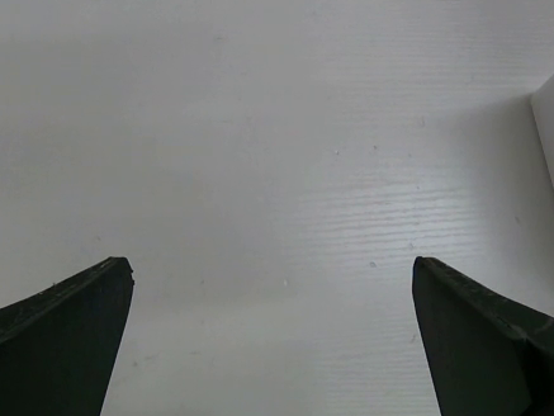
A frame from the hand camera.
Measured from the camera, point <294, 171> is 11.2 in away.
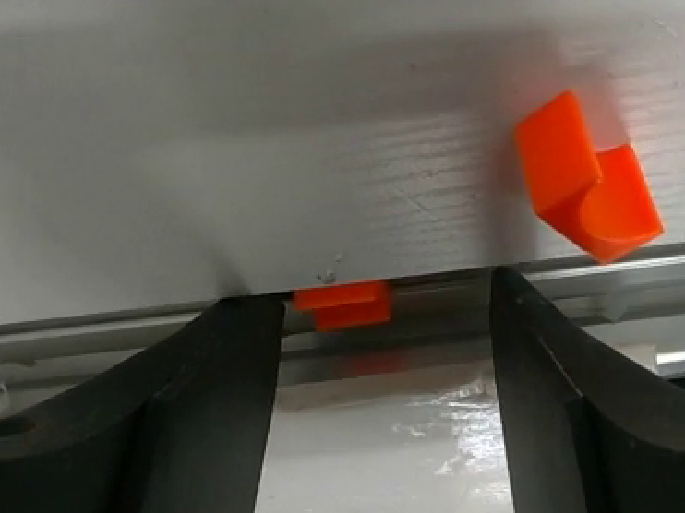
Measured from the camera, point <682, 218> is 4.3 in away.
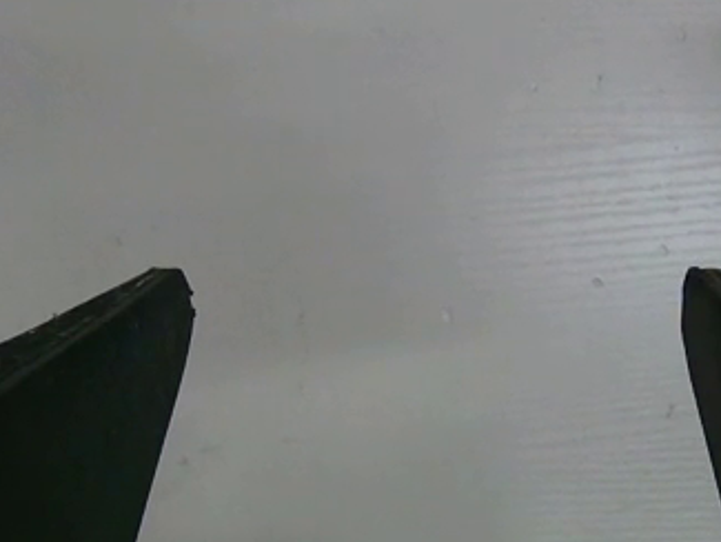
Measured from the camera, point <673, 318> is 10.6 in away.
